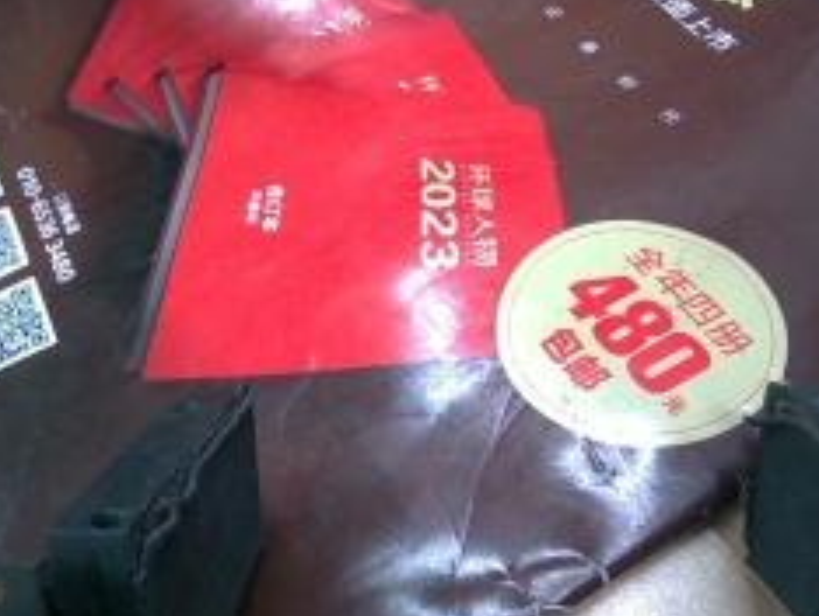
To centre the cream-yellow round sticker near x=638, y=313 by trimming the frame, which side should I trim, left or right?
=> left
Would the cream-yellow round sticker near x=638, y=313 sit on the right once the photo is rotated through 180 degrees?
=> no
